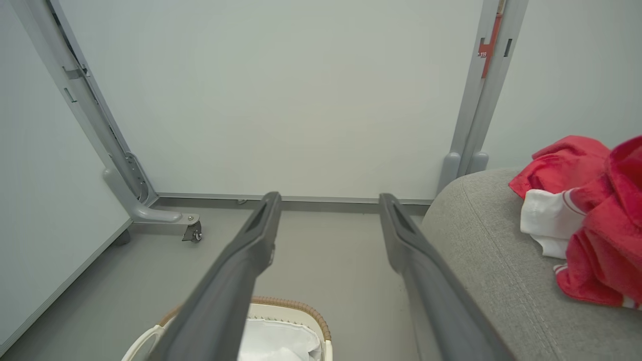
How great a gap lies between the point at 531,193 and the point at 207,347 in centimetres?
31.5

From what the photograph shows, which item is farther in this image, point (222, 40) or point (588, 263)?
point (222, 40)

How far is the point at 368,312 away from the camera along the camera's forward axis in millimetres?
561

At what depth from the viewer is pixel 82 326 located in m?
0.57

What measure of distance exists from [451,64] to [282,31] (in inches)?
15.04

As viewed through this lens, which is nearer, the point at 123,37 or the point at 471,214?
the point at 471,214

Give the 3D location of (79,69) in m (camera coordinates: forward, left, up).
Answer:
(0.612, 0.649, 0.344)

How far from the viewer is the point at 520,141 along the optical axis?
610 millimetres

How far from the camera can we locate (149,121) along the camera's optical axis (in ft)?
2.30

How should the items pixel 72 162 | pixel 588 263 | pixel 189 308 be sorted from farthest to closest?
pixel 72 162, pixel 588 263, pixel 189 308

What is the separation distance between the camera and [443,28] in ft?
1.63

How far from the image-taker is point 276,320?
0.46m

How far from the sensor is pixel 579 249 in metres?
0.20

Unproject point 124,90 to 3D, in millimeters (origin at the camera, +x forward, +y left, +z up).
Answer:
(654, 551, 300)

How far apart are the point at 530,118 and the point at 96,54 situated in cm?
111.4

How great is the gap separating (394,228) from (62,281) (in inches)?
33.17

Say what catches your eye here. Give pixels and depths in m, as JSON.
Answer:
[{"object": "seat", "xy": [501, 280], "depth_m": 0.254}, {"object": "clothing", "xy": [592, 220], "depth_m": 0.177}]

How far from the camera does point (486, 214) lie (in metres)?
0.32
